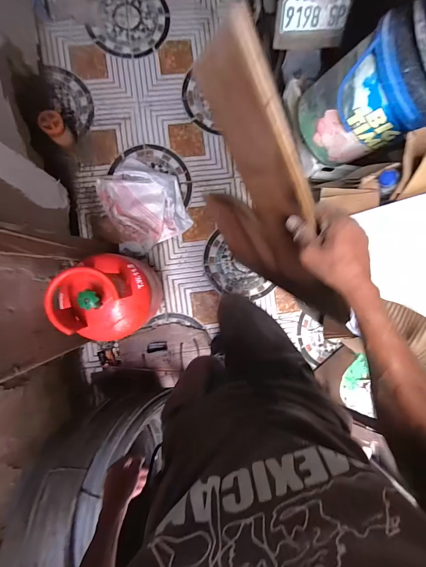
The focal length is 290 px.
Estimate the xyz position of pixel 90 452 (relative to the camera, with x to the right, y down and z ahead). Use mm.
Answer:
(-350, 493, 888)

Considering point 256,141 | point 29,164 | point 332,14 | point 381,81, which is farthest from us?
point 29,164

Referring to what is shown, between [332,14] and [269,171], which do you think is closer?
[269,171]

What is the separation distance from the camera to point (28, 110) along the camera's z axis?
1.192 m

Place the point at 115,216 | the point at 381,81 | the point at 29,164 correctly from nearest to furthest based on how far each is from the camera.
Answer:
the point at 381,81
the point at 29,164
the point at 115,216

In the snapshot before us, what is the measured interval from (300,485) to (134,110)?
1.516 m

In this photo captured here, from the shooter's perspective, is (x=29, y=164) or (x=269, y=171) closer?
(x=269, y=171)

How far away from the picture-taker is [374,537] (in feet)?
0.707

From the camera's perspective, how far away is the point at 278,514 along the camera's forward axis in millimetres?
283

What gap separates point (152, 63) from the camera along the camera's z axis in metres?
1.336

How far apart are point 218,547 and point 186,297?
3.644 ft

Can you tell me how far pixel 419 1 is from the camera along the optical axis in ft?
1.600

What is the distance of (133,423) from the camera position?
96.1cm

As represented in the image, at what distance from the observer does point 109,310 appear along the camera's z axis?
3.169 ft

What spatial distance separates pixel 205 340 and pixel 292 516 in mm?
1081

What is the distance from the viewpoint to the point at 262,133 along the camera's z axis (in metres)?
0.345

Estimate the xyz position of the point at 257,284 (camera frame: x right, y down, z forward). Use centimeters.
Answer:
(21.6, 0.2, 134.3)

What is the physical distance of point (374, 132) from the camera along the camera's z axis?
0.674 meters

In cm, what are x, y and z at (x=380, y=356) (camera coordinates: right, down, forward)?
(19.8, 8.5, 32.5)

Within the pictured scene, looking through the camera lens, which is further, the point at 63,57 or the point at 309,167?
the point at 63,57

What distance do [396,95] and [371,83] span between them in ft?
0.216

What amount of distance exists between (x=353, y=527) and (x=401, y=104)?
2.433 feet

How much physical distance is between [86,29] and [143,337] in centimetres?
140.1
